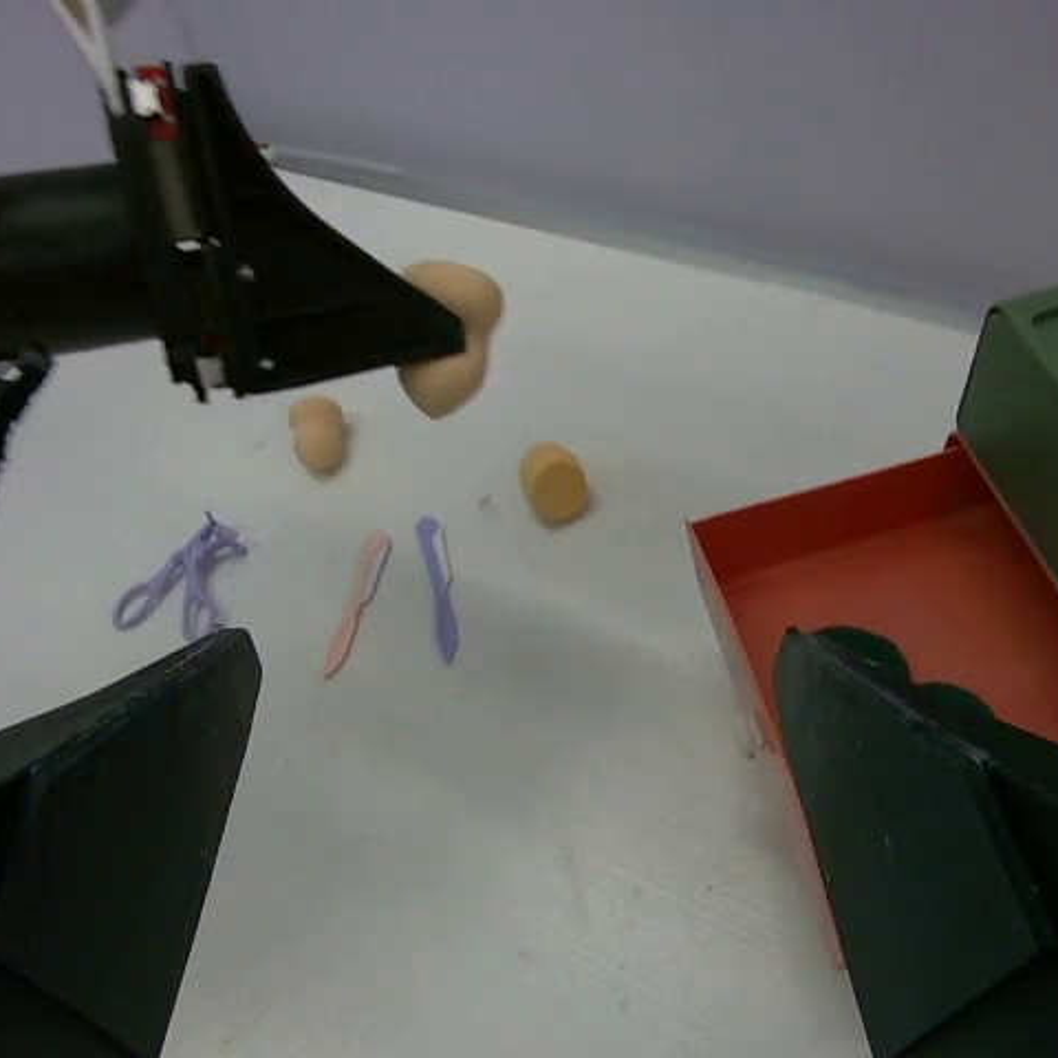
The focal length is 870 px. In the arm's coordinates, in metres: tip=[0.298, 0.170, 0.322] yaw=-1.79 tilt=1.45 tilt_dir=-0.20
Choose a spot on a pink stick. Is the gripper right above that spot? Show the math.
Pink stick: pixel (355, 605)
Going straight down, the gripper lands at: (643, 943)
Error right in the picture ~ -0.166 m
Error up in the picture ~ 0.201 m
Picture right, in the arm's axes = (cos(yaw), sin(yaw)) = (cos(-1.79), sin(-1.79)) = (-0.217, -0.976)
Picture up, in the arm's axes = (-sin(yaw), cos(yaw)) = (0.976, -0.217)
Move = error right * picture right + error up * picture up = -0.166 * (-0.217, -0.976) + 0.201 * (0.976, -0.217) = (0.232, 0.118) m
New position = tip + move = (0.298, 0.170) + (0.232, 0.118) = (0.530, 0.288) m
Distance to move = sqrt(0.232**2 + 0.118**2) = 0.260 m
Lined up (within 0.02 m)? 0.260 >= 0.02, so no
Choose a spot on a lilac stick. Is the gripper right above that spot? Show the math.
Lilac stick: pixel (441, 589)
Going straight down, the gripper lands at: (643, 943)
Error right in the picture ~ -0.109 m
Error up in the picture ~ 0.205 m
Picture right, in the arm's axes = (cos(yaw), sin(yaw)) = (cos(-1.79), sin(-1.79)) = (-0.217, -0.976)
Picture up, in the arm's axes = (-sin(yaw), cos(yaw)) = (0.976, -0.217)
Move = error right * picture right + error up * picture up = -0.109 * (-0.217, -0.976) + 0.205 * (0.976, -0.217) = (0.224, 0.062) m
New position = tip + move = (0.298, 0.170) + (0.224, 0.062) = (0.522, 0.232) m
Distance to move = sqrt(0.224**2 + 0.062**2) = 0.232 m
Lined up (within 0.02 m)? 0.232 >= 0.02, so no
